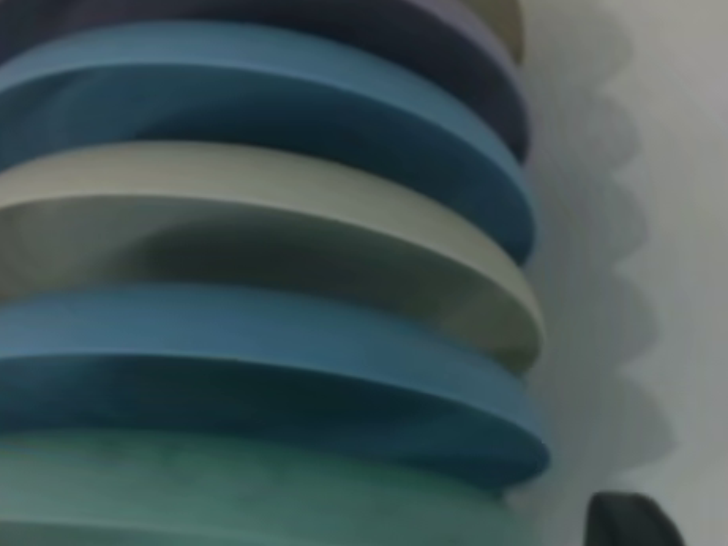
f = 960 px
pixel x=634, y=433 depth: 34.5 cm.
farther one between pixel x=585, y=299 and pixel x=638, y=516: Pixel x=585, y=299.
viewer distance to pixel x=539, y=442: 26.9 cm.
farther from viewpoint pixel x=632, y=336 vs pixel x=168, y=52: Pixel x=632, y=336.
pixel x=687, y=403 range from camera: 33.8 cm.
pixel x=632, y=336 ↔ pixel x=638, y=516 distance: 25.1 cm.
